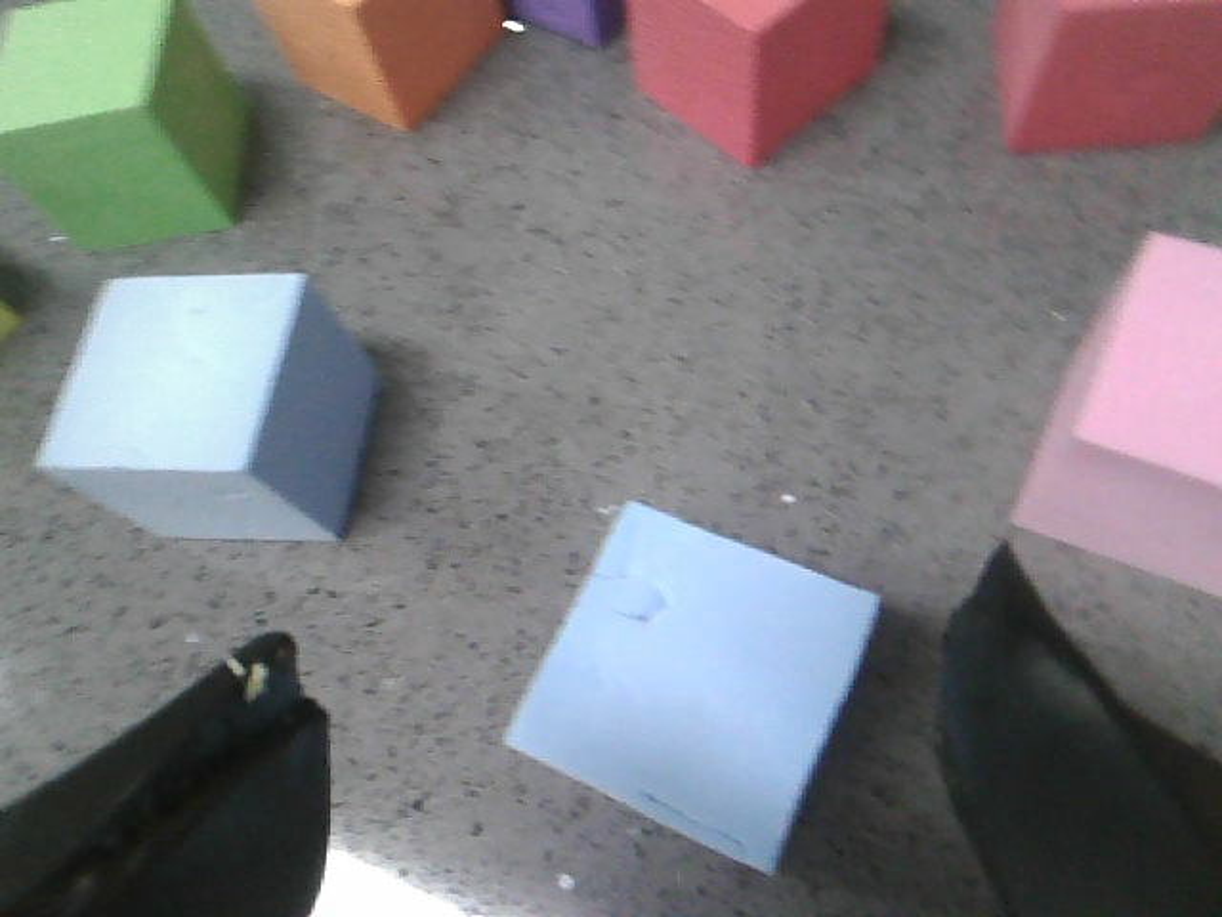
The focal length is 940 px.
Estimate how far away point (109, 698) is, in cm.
28.0
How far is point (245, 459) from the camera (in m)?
0.241
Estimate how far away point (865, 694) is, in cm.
24.8
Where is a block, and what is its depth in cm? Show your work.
Pixel: (694, 679)
Endpoints: (564, 624), (827, 737)
Span in pixels = sqrt((827 - 564)**2 + (737 - 624)**2) = 286 px
True span ~ 5.9 cm
Distance = focal length * true span / span in pixels = 940 * 5.9 / 286 = 19.4 cm
